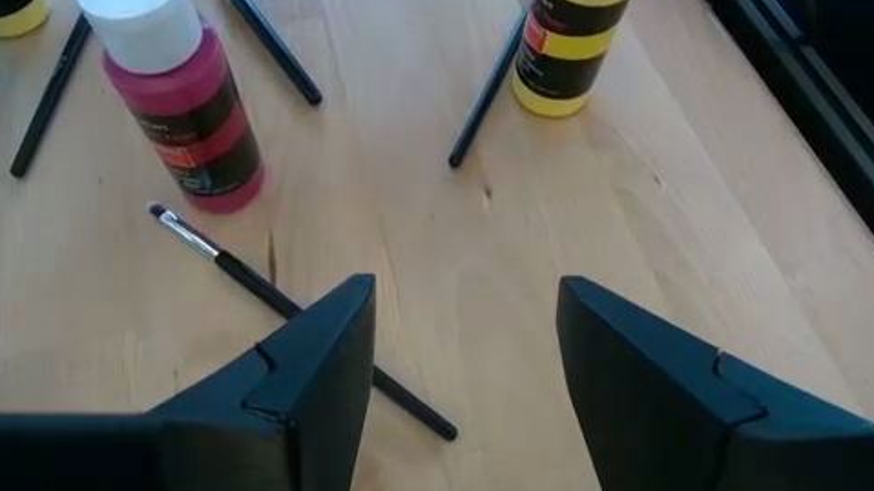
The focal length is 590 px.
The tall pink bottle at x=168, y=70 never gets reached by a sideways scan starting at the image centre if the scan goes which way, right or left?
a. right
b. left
a. right
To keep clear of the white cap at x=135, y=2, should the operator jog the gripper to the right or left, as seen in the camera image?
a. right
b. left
a. right
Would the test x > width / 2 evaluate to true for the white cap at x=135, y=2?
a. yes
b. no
b. no
